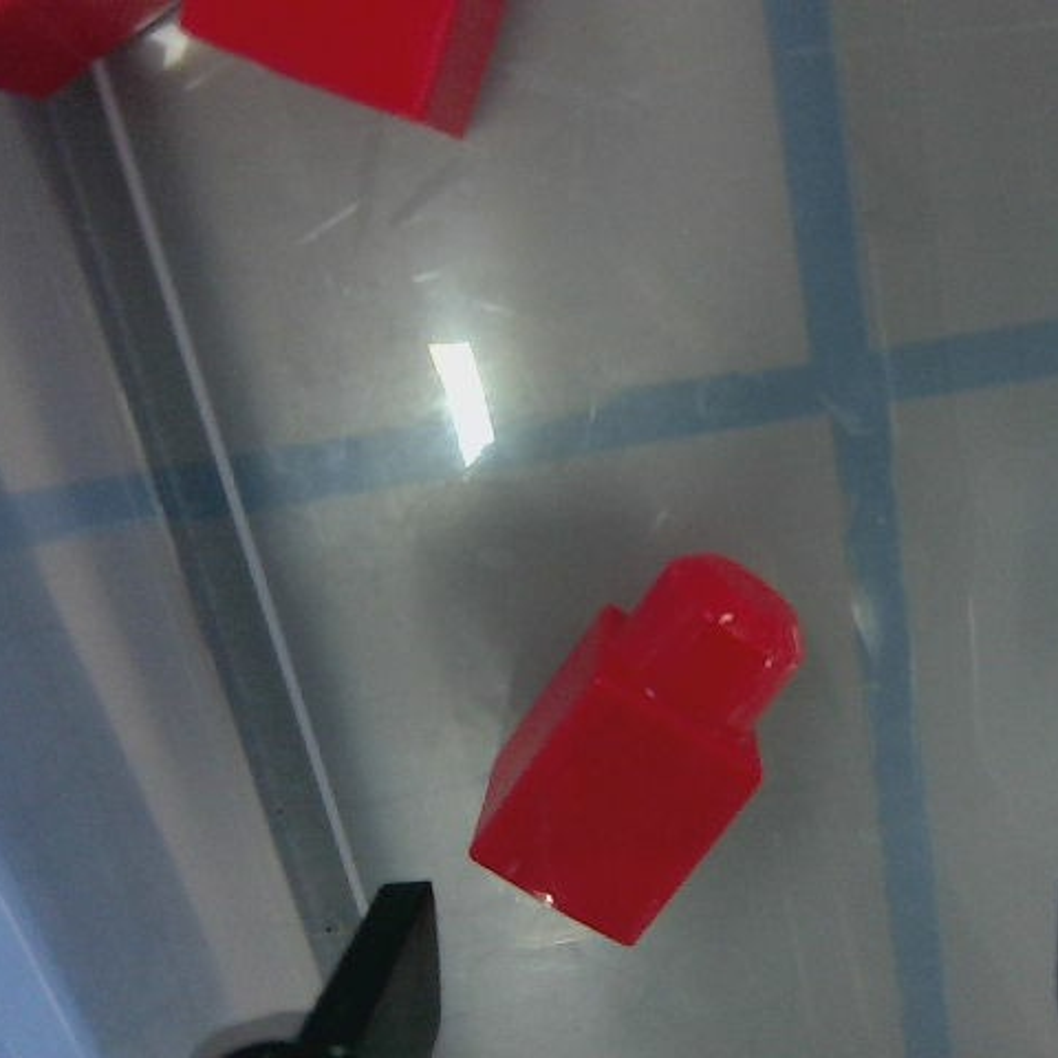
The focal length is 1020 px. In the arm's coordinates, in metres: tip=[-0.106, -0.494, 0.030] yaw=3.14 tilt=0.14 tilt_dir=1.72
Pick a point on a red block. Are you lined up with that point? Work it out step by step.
Red block: at (629, 765)
Going straight down, the gripper lands at: (724, 788)
Gap right in the picture ≈ -0.017 m
Gap up in the picture ≈ 0.022 m
Picture right, in the arm's axes = (cos(yaw), sin(yaw)) = (cos(3.14), sin(3.14)) = (-1.000, 0.002)
Picture up, in the arm's axes = (-sin(yaw), cos(yaw)) = (-0.002, -1.000)
Move = gap right · picture right + gap up · picture up = -0.017 · (-1.000, 0.002) + 0.022 · (-0.002, -1.000) = (0.017, -0.022) m
Goal = tip + move = (-0.106, -0.494) + (0.017, -0.022) = (-0.089, -0.516) m
Distance to move = √(0.017² + (-0.022)²) = 0.028 m
Lined up (within 0.02 m)? 0.028 ≥ 0.02, so no
